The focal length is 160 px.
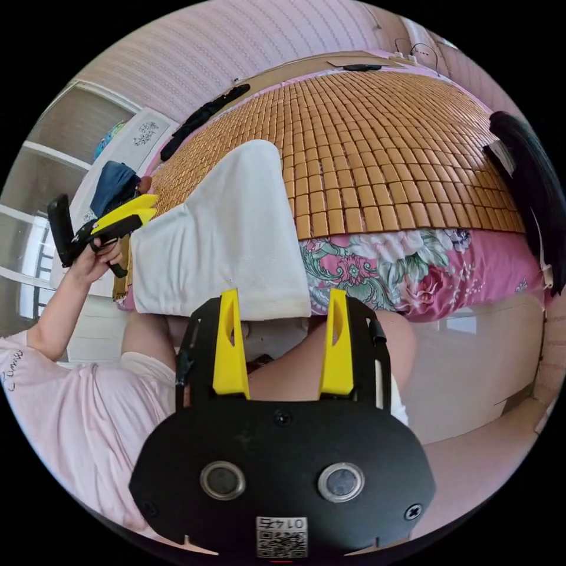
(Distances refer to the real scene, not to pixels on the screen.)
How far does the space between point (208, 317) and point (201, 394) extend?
0.144 feet

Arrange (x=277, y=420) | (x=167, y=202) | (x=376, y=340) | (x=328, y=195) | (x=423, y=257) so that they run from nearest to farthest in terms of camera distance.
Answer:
(x=277, y=420), (x=376, y=340), (x=423, y=257), (x=328, y=195), (x=167, y=202)

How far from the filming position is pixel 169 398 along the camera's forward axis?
23.6cm

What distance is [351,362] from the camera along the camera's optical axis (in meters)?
0.07

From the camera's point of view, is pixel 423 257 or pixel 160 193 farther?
pixel 160 193

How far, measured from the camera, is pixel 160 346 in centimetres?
38.8

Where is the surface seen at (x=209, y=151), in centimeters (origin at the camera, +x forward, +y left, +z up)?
(41.7, 25.9, 47.4)

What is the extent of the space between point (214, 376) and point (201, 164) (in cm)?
62.7

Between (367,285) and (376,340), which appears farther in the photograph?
(367,285)

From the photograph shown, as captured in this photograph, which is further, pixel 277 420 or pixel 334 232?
pixel 334 232

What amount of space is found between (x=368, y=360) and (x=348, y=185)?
0.758 feet

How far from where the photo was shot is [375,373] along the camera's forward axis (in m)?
0.06

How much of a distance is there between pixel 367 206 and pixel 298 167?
0.14m

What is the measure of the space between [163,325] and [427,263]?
68.8cm

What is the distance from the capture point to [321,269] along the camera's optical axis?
0.21 meters

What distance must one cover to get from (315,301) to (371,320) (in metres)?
0.14

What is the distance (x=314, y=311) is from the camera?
0.23 m

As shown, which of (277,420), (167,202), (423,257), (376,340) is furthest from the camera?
(167,202)

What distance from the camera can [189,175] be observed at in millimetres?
433

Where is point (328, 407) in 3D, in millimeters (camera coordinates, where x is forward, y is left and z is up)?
(46, -15, -40)

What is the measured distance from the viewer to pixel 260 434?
0.129 feet

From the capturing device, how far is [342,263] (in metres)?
0.20

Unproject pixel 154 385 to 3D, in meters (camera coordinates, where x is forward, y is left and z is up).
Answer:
(0.247, 0.275, -0.204)
